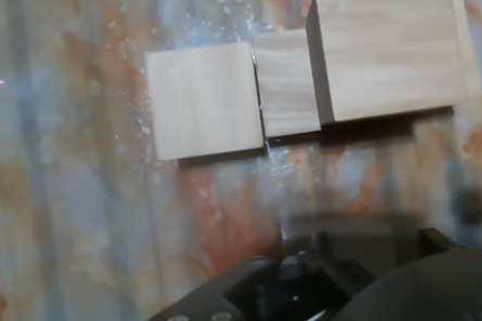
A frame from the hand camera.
Based on the photo, is the block @ x=201, y=78 too wide to grip with fingers that open to 3 cm? (Y/N)
Y
Tell me whether the wooden cube @ x=280, y=49 is left or right of the block @ x=201, y=78 in the image.
right
